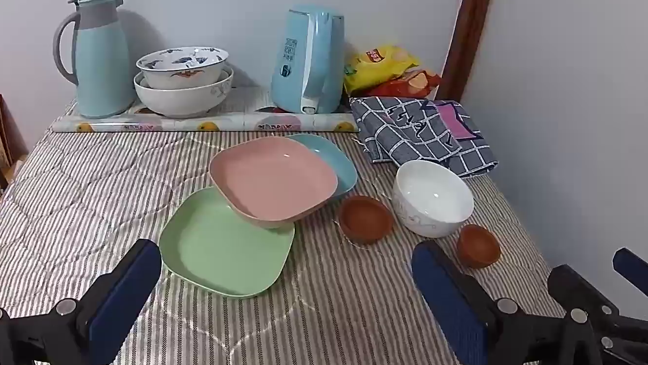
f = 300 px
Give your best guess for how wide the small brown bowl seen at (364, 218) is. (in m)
~0.072 meters

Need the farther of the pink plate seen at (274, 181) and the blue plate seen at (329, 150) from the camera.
the blue plate

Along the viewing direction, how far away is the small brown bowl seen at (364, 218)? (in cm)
~38.4 centimeters

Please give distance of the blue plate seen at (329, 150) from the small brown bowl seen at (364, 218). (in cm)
~13.5 centimeters

